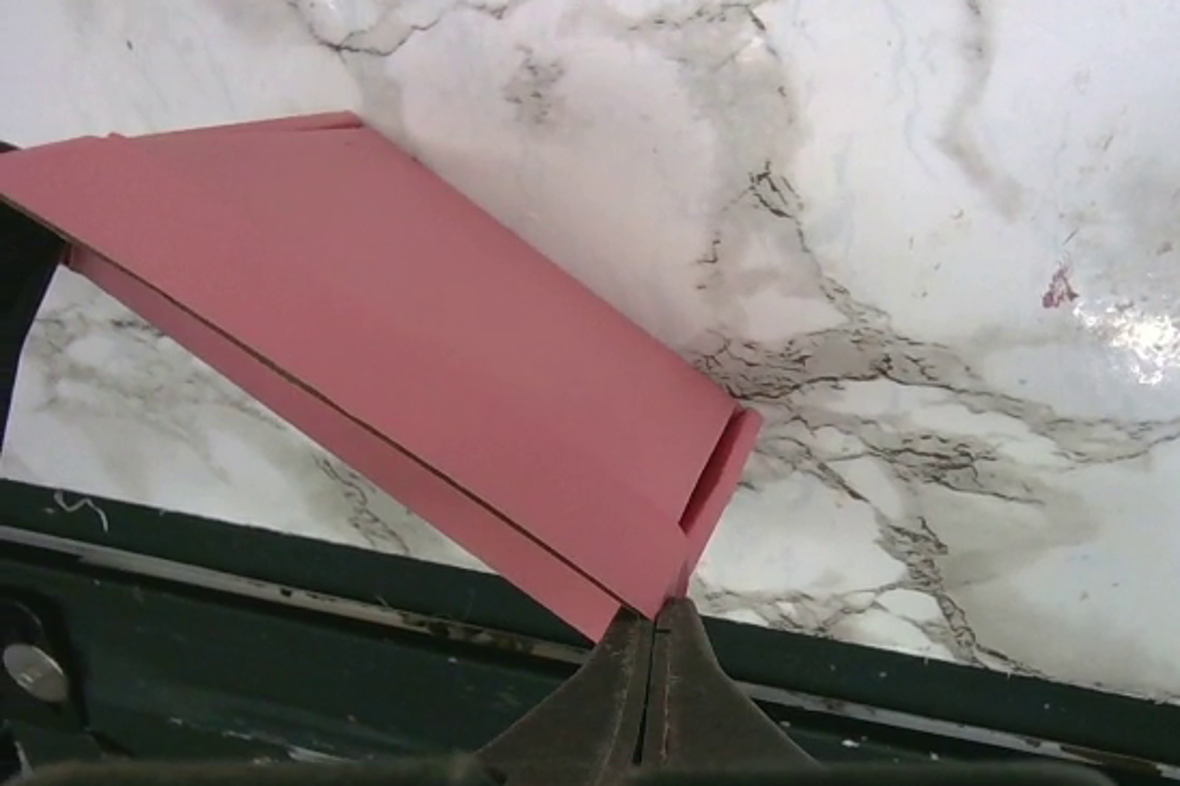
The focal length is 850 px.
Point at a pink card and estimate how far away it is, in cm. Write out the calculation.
Location: (289, 246)
Endpoints: (138, 138), (706, 543)
Apparent size = √((706 - 138)² + (543 - 138)²) = 698 px
True size ≈ 12.2 cm
Depth = focal length × true size / apparent size = 850 × 12.2 / 698 = 14.9 cm
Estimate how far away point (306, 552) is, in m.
0.29
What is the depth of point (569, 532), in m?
0.14
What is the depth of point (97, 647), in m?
0.34
